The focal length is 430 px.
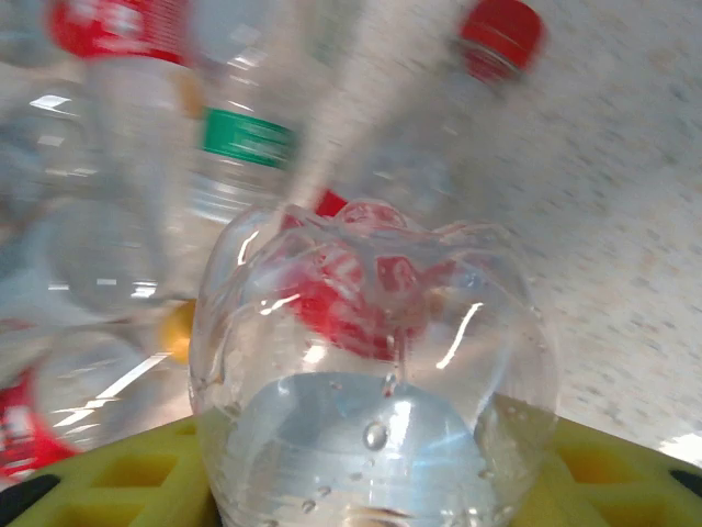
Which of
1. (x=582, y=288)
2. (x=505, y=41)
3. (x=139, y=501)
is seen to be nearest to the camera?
(x=139, y=501)

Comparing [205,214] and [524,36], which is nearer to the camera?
[524,36]

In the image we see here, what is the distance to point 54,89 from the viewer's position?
0.237m

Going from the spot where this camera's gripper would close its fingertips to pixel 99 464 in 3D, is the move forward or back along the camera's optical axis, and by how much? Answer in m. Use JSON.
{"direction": "back", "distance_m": 0.028}

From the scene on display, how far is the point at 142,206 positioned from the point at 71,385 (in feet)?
0.351

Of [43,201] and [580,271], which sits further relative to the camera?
[43,201]

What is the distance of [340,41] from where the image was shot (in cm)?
21.0

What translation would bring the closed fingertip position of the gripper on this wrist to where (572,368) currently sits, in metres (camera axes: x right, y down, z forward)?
(0.085, 0.005, 0.076)

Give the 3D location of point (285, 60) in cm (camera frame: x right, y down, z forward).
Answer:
(-3.5, -10.8, 22.3)

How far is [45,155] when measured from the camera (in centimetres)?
23.4

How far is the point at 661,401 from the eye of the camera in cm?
15.6

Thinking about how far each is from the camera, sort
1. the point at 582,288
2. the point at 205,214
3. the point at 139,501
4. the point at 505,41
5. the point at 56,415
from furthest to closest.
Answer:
the point at 56,415, the point at 205,214, the point at 582,288, the point at 505,41, the point at 139,501

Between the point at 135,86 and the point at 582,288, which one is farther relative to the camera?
the point at 135,86

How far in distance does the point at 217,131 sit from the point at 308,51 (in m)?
0.072

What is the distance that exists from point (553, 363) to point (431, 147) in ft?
0.340

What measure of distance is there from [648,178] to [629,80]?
0.123ft

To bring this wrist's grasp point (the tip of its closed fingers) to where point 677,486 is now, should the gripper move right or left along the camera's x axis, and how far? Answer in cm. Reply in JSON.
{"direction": "right", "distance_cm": 4.3}

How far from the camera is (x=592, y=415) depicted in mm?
166

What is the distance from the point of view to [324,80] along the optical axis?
21.4 centimetres

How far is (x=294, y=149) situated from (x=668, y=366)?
18.0 centimetres

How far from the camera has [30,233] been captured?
216mm

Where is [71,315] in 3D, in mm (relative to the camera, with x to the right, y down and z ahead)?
(-149, 25, 226)

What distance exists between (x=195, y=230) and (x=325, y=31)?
13.0 cm

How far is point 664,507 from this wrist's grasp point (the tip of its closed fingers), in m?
0.054

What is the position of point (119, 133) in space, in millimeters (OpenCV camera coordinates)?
(-117, -68, 214)

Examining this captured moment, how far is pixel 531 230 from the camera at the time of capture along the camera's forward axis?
174 mm

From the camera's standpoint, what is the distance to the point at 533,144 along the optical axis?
0.568 ft
